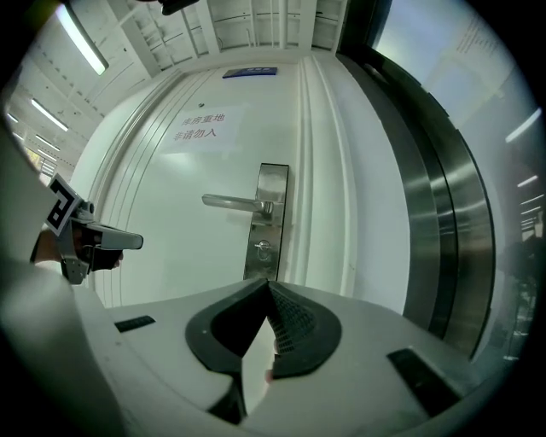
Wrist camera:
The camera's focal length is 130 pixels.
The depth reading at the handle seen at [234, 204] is 220 mm.
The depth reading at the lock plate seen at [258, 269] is 248 mm.
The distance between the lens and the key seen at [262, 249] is 257 mm.
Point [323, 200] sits 239 mm from the camera.
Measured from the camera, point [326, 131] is 278 mm away.
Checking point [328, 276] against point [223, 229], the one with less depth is point [328, 276].
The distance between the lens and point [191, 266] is 257 mm.
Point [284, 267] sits 246 mm from the camera.
